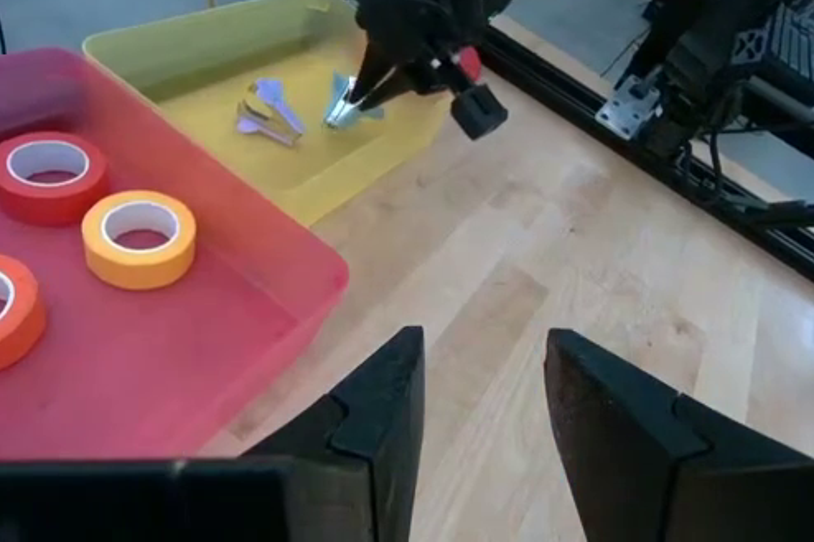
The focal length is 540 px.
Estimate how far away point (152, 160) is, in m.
0.35
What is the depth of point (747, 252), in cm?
60.4
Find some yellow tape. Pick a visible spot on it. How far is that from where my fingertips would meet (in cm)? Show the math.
Where the fingertips would meet: at (482, 344), depth: about 11.0 cm
Yellow tape: at (129, 211), depth: about 33.3 cm
Ahead = object depth - fingertip depth = 33.3 - 11.0 = 22.3 cm
Right of the fingertips: about -20.1 cm
Down from the fingertips: about -4.4 cm
Total distance = sqrt(ahead^2 + right^2 + down^2) = sqrt(22.3^2 + (-20.1)^2 + (-4.4)^2) = 30.3 cm
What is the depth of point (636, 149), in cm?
64.3
